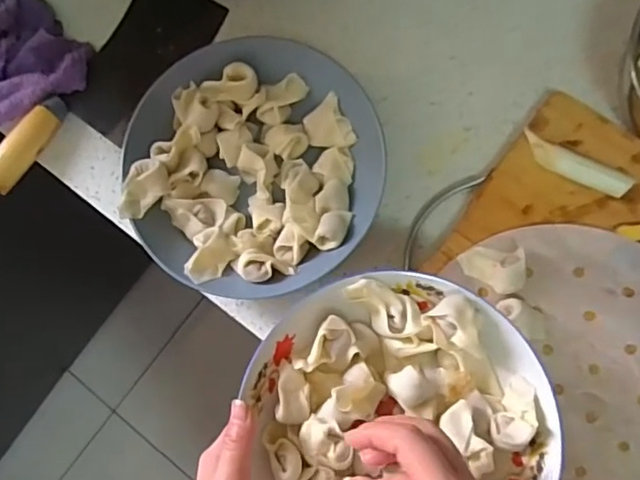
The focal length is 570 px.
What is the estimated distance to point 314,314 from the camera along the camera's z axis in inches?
16.08

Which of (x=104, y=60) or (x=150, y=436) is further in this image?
(x=150, y=436)

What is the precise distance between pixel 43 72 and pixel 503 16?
41.4 centimetres

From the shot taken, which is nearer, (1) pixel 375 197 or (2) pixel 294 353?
(2) pixel 294 353

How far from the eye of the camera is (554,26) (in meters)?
0.532

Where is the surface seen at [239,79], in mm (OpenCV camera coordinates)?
(-68, -133, 485)

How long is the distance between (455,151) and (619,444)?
270mm

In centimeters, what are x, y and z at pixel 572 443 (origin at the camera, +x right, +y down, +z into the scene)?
(19.9, 16.3, 45.9)

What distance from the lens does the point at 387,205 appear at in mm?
506

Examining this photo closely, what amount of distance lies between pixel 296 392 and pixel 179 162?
8.90 inches

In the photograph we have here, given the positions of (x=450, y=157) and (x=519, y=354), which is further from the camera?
(x=450, y=157)

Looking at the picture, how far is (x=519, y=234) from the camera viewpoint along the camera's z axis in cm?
48.2

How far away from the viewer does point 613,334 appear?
0.467 meters

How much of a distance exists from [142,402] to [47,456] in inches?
9.36

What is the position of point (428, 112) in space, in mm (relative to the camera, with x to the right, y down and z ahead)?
(94, -111, 523)

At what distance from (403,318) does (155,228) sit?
22.3 cm

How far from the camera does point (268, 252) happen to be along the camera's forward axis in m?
0.482

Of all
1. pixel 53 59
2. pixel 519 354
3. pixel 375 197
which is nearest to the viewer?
pixel 519 354

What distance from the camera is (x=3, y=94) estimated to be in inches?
19.79

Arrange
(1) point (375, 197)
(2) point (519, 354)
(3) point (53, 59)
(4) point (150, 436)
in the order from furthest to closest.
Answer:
(4) point (150, 436)
(3) point (53, 59)
(1) point (375, 197)
(2) point (519, 354)

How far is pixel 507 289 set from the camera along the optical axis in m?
0.469

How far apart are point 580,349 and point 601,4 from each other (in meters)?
0.298

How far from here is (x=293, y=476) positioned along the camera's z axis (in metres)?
0.362
